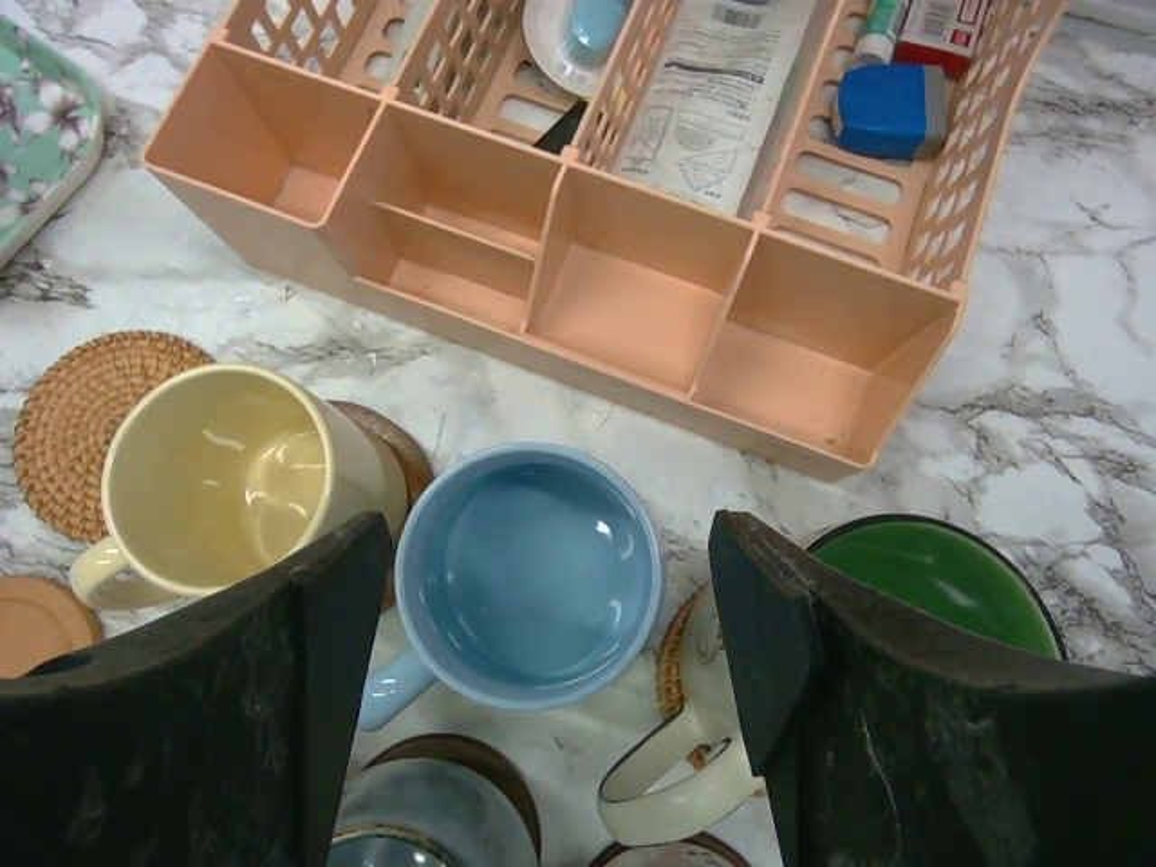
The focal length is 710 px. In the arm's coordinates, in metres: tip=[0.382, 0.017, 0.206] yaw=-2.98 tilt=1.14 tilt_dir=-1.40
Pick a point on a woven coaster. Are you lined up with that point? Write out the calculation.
Woven coaster: pixel (82, 398)
Spot straight below the gripper: (566, 577)
Offset right in the picture ≈ -0.240 m
Offset up in the picture ≈ 0.090 m
Picture right, in the arm's axes = (cos(yaw), sin(yaw)) = (cos(-2.98), sin(-2.98)) = (-0.987, -0.161)
Picture up, in the arm's axes = (-sin(yaw), cos(yaw)) = (0.161, -0.987)
Move = offset right × picture right + offset up × picture up = -0.240 × (-0.987, -0.161) + 0.090 × (0.161, -0.987) = (0.251, -0.050) m
Target = tip + move = (0.382, 0.017) + (0.251, -0.050) = (0.633, -0.033) m
Distance to move = √(0.251² + (-0.050)²) = 0.256 m
Lined up (within 0.02 m)? 0.256 ≥ 0.02, so no
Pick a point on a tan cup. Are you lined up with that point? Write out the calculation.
Tan cup: pixel (235, 468)
Spot straight below the gripper: (566, 577)
Offset right in the picture ≈ -0.147 m
Offset up in the picture ≈ 0.048 m
Picture right, in the arm's axes = (cos(yaw), sin(yaw)) = (cos(-2.98), sin(-2.98)) = (-0.987, -0.161)
Picture up, in the arm's axes = (-sin(yaw), cos(yaw)) = (0.161, -0.987)
Move = offset right × picture right + offset up × picture up = -0.147 × (-0.987, -0.161) + 0.048 × (0.161, -0.987) = (0.153, -0.024) m
Target = tip + move = (0.382, 0.017) + (0.153, -0.024) = (0.535, -0.007) m
Distance to move = √(0.153² + (-0.024)²) = 0.155 m
Lined up (within 0.02 m)? 0.155 ≥ 0.02, so no
